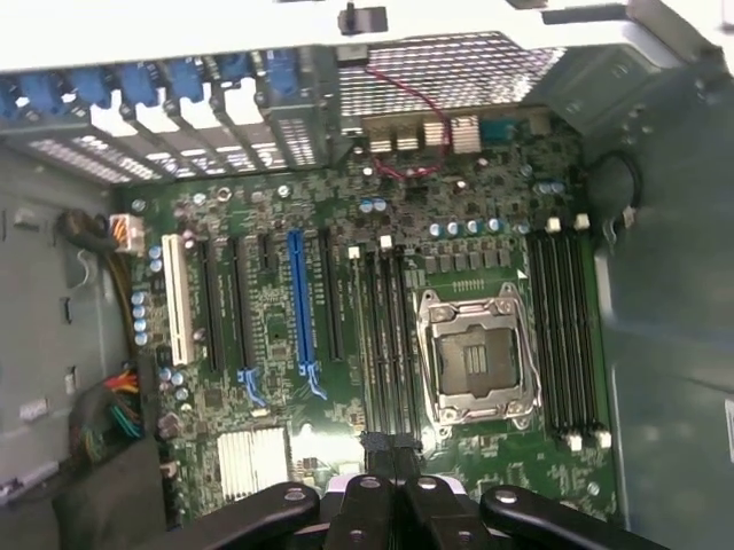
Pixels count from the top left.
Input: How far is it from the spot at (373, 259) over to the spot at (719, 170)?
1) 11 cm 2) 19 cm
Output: 2)
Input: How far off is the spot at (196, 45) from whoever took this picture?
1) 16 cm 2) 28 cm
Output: 1)
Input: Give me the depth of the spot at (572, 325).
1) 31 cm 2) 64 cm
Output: 1)
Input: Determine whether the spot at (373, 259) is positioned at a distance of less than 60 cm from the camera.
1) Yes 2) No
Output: 1)
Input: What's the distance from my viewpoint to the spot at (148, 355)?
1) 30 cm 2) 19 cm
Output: 1)
